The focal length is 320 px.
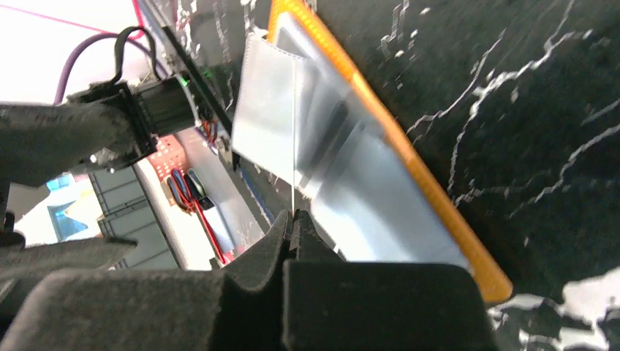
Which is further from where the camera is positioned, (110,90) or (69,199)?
(69,199)

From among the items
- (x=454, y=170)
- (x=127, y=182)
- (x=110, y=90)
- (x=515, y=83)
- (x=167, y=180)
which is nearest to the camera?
(x=515, y=83)

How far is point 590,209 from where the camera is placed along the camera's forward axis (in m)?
0.080

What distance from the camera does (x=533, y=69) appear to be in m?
0.078

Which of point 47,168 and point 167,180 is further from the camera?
point 167,180

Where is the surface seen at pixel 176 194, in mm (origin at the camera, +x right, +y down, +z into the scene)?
(-310, 37, 732)

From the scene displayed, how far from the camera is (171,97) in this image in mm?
350

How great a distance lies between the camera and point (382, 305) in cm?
3.1

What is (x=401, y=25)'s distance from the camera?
10.5 centimetres

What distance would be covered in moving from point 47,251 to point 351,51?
133 mm

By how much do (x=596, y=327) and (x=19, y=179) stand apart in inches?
9.26

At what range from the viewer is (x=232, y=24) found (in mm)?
218

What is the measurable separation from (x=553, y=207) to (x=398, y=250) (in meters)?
0.067

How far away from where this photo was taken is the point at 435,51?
99 mm

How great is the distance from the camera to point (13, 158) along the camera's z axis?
0.137m

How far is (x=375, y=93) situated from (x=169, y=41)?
0.332 m

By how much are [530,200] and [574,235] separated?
0.013 meters

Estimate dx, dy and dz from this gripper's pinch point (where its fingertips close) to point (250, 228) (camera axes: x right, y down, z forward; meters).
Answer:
(-0.079, 0.054, 0.310)

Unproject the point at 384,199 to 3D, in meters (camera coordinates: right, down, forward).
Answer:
(0.032, 0.009, 0.137)

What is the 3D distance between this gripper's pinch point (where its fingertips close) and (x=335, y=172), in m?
0.031

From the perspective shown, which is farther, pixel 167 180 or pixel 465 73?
pixel 167 180

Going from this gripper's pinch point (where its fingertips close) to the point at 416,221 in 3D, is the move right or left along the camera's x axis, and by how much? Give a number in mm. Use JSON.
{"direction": "right", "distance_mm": 50}

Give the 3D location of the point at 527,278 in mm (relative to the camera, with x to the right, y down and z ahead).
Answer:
(72, 33, 104)

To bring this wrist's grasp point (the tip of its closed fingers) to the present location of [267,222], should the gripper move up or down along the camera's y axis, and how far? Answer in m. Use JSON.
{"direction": "down", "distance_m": 0.030}

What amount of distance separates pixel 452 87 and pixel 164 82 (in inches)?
13.37

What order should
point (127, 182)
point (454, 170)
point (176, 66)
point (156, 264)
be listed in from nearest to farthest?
point (454, 170), point (176, 66), point (156, 264), point (127, 182)

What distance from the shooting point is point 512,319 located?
116 mm
